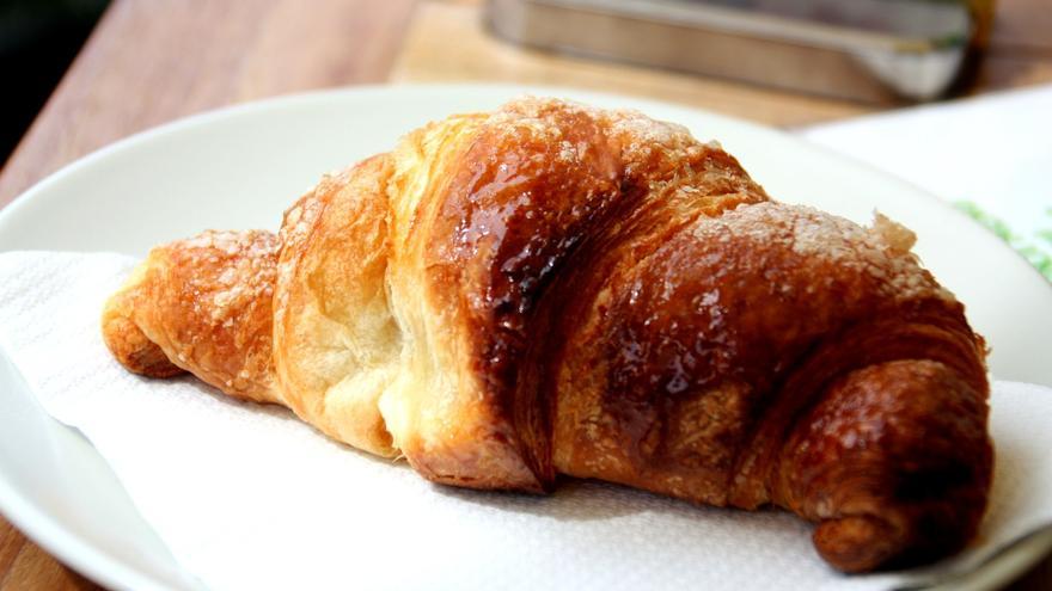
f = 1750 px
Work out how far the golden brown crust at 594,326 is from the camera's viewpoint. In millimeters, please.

279 mm.

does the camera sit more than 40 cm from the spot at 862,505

no

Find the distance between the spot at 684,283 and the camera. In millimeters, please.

The camera is 275 mm from the spot at 684,283.

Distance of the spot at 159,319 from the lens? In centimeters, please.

Roughly 30.8 cm from the viewpoint.

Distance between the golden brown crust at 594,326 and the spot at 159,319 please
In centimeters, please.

8.1 cm or so.

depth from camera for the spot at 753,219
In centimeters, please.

Roughly 28.2 cm.

